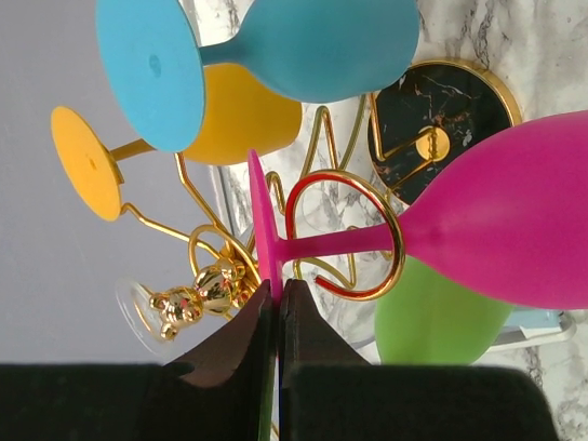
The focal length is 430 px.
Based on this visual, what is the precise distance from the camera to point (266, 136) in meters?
0.348

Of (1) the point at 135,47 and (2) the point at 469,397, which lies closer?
(2) the point at 469,397

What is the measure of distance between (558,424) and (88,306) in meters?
0.627

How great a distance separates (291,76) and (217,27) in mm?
409

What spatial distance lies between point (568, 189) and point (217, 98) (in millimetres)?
237

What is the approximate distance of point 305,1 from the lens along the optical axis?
0.219m

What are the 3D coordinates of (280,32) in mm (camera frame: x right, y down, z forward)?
(-7, -95, 217)

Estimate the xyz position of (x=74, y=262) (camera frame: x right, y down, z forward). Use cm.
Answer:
(-30.4, 5.8, 58.7)

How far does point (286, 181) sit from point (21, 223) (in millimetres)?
343

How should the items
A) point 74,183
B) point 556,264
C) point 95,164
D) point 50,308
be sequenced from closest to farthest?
point 556,264, point 95,164, point 74,183, point 50,308

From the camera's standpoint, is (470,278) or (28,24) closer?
(470,278)

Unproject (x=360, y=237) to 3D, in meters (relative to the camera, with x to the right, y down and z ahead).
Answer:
(0.024, 0.006, 0.150)

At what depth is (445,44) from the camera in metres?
0.394

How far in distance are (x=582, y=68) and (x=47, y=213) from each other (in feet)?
1.966

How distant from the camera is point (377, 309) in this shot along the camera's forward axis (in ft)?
0.867

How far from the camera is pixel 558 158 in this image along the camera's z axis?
14.4 cm

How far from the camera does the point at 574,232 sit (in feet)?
0.458

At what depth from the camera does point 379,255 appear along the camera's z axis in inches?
21.50

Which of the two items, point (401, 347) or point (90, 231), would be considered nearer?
point (401, 347)

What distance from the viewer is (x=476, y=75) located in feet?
1.216

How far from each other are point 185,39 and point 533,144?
0.440ft

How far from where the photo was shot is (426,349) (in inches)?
9.35

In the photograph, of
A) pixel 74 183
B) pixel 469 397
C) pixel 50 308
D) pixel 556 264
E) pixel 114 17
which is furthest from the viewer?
pixel 50 308
